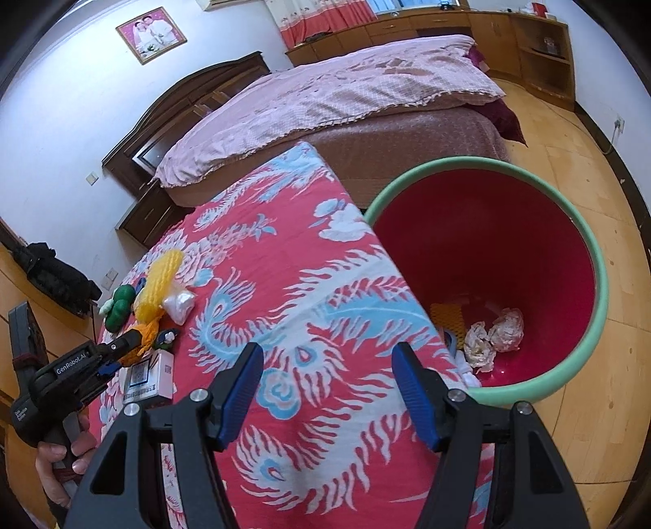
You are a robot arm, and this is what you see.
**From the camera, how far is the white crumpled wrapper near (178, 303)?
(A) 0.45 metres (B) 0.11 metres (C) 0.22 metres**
C

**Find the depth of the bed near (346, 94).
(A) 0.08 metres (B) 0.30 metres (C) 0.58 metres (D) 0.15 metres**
C

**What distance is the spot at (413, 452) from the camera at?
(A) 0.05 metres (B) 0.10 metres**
B

